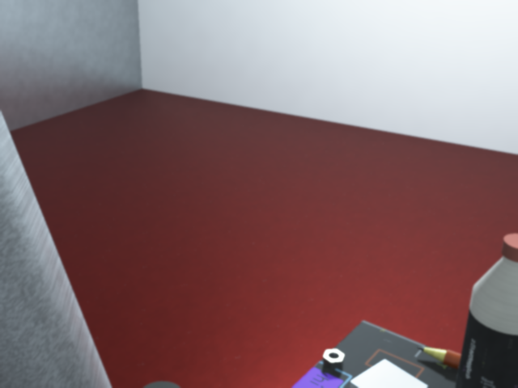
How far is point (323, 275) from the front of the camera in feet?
7.009

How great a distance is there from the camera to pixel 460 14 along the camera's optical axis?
10.495ft

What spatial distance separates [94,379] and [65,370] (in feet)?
0.054

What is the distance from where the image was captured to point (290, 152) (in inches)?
127.51

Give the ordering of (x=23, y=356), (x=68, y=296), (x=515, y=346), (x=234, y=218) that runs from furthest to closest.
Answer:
(x=234, y=218)
(x=515, y=346)
(x=68, y=296)
(x=23, y=356)

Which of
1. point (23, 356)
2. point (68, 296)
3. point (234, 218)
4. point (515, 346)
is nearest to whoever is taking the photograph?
point (23, 356)

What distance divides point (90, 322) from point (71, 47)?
2293 millimetres

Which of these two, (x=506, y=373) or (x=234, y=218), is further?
(x=234, y=218)

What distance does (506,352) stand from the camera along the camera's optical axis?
0.558 m

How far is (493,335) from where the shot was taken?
0.558 metres

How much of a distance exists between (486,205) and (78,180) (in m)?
1.751

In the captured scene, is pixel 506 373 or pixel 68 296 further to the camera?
pixel 506 373

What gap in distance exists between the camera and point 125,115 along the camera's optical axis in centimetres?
375.1

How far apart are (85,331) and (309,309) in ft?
5.849

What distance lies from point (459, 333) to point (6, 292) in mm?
1845

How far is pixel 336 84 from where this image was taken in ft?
11.977

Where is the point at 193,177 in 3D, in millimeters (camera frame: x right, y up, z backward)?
(-294, 75, -2902)

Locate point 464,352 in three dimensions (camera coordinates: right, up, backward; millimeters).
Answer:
(190, -147, -595)

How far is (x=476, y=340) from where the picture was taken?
22.57 inches

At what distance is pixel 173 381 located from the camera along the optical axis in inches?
64.43

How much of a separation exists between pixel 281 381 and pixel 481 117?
7.147 feet

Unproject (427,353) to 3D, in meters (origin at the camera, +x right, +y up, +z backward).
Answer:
(0.180, -0.170, -0.685)
